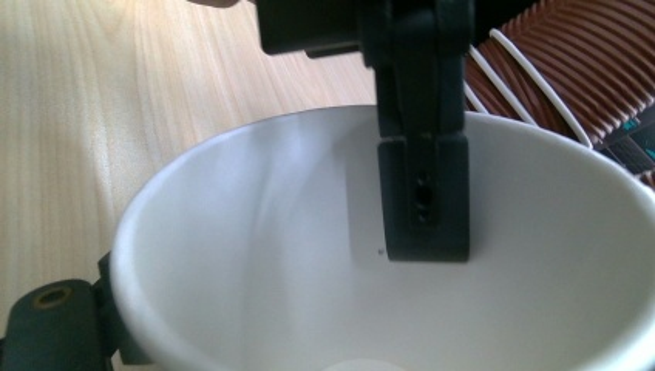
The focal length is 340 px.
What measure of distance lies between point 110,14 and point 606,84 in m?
0.265

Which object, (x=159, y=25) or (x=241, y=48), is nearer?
(x=159, y=25)

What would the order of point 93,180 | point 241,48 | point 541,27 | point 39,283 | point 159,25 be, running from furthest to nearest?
point 241,48 → point 159,25 → point 541,27 → point 93,180 → point 39,283

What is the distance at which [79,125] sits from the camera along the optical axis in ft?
0.468

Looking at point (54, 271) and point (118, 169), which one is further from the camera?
point (118, 169)

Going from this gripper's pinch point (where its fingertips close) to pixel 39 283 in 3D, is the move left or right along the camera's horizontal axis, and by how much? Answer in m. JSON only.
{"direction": "left", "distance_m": 0.099}

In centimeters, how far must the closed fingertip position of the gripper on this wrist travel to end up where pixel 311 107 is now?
20.9

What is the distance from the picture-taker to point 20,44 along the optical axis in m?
0.145

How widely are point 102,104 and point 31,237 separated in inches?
2.86

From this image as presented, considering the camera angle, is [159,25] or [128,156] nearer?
[128,156]

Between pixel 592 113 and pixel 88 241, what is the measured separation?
0.749ft

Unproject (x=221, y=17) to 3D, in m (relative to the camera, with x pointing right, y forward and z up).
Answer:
(-0.088, 0.281, 0.142)

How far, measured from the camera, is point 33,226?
11.2cm

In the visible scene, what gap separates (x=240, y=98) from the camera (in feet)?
0.778

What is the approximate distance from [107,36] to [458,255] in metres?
0.207

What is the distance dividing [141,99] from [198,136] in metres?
0.033

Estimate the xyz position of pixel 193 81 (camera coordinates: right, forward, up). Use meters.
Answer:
(-0.084, 0.212, 0.067)

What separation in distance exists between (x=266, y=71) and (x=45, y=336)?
0.260 metres

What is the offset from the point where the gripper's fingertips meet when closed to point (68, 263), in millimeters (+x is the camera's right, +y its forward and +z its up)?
(-96, 1, -18)

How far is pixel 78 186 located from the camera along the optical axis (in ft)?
0.422

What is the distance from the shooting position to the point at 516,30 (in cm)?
17.9

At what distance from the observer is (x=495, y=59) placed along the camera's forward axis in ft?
0.589

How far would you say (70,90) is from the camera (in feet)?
0.489

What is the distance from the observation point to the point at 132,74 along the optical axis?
17.9cm

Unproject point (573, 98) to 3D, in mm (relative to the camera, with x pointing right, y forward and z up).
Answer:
(120, 161, 43)

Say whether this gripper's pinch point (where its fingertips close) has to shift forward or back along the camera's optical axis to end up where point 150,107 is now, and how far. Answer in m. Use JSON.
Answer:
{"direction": "forward", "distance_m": 0.063}

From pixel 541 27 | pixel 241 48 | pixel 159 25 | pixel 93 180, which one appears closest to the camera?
pixel 93 180
